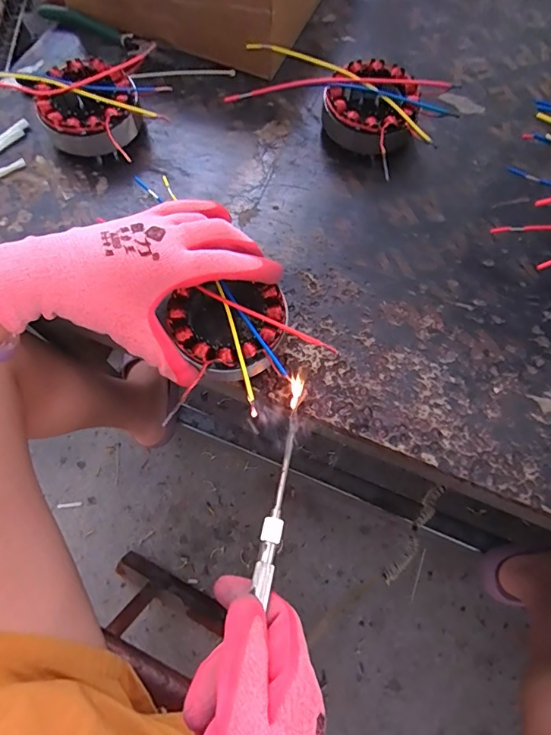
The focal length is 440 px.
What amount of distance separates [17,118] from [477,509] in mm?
896

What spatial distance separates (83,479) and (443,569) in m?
0.688

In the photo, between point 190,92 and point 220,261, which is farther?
point 190,92

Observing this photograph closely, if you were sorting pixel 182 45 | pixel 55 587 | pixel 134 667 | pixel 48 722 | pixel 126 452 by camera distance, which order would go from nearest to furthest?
pixel 48 722 < pixel 55 587 < pixel 134 667 < pixel 182 45 < pixel 126 452

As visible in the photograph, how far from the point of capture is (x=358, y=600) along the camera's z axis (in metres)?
0.783

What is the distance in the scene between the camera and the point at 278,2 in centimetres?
39.3

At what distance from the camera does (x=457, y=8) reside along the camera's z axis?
0.497 metres

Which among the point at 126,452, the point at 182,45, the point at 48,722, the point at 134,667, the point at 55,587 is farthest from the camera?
the point at 126,452

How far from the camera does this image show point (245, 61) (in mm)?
439

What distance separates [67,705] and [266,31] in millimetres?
553

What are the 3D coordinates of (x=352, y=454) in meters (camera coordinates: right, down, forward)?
(0.147, 0.166, 0.847)

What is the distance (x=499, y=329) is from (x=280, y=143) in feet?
0.856

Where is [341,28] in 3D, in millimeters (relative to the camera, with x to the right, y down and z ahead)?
(72, -368, 482)

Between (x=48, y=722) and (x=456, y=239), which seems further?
(x=456, y=239)

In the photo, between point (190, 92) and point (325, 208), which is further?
point (190, 92)

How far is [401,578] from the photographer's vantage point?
78.7cm

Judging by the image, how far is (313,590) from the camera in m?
0.788

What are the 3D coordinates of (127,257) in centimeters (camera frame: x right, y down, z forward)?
(-9.0, -6.7, 27.1)

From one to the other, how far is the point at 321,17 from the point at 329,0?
0.028 metres

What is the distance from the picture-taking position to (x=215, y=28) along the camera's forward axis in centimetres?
42.0

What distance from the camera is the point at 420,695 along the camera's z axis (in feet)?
2.398

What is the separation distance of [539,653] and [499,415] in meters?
0.282

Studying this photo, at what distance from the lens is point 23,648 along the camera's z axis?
0.332 metres
